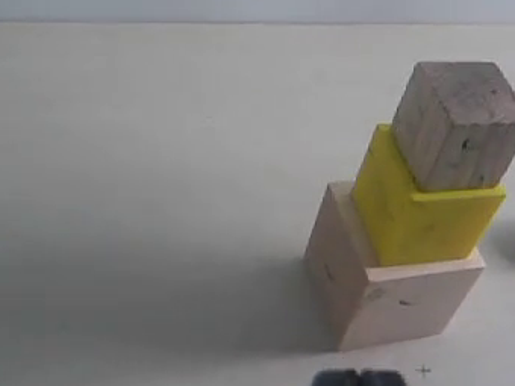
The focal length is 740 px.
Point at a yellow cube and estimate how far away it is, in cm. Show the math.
Location: (415, 227)
Opposite edges: (357, 179), (477, 244)
Size in the image = sqrt((477 - 357)^2 + (244 - 179)^2) = 136 px
Physical size: about 8.1 cm
Depth = focal length * physical size / size in the image = 740 * 8.1 / 136 = 44.1 cm
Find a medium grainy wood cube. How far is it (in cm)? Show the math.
Location: (462, 124)
Opposite edges: (462, 62), (462, 188)
Size in the image = 188 - 62 = 126 px
Physical size: about 6.6 cm
Depth = focal length * physical size / size in the image = 740 * 6.6 / 126 = 38.8 cm
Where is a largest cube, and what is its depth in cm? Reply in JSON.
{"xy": [376, 303], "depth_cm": 44.6}
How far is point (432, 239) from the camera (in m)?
0.424
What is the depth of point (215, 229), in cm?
52.3
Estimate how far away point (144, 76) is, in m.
0.609
